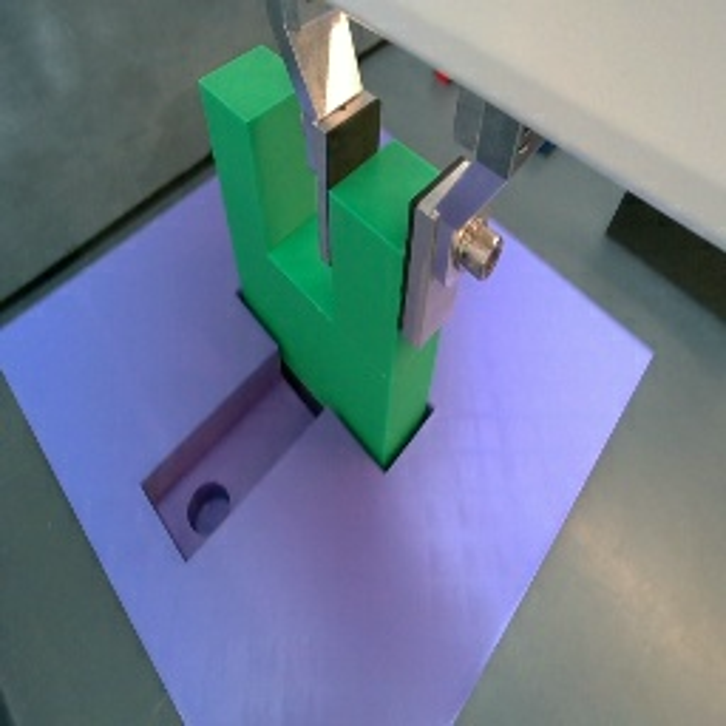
(1) For this image, is the camera closer to the purple board at pixel 526,483 or not, when compared with the surface at 432,242?
Solution: no
(2) Is the surface at 310,24 or the surface at 290,613 the nearer one?
Solution: the surface at 310,24
(3) What is the true 3D distance from the purple board at pixel 526,483 to the surface at 199,148 (centimetres)?
Solution: 29.5 centimeters
(4) From where this photo was taken, how far away is the surface at 199,148 (centimetres)?
Solution: 34.1 centimeters
(5) Estimate how far from the lens the surface at 319,591 is. (in centimetres)
Solution: 16.7 centimeters
(6) I want to know how far the surface at 319,591 is from the surface at 290,613. (in centimetres)
Solution: 1.2 centimeters
(7) So how far away from us is the surface at 506,477 in this picture (centimetres)?
Solution: 18.9 centimeters
(8) Find the distance between the surface at 506,477 and the surface at 310,24. (in centimetres)
Solution: 14.8 centimeters
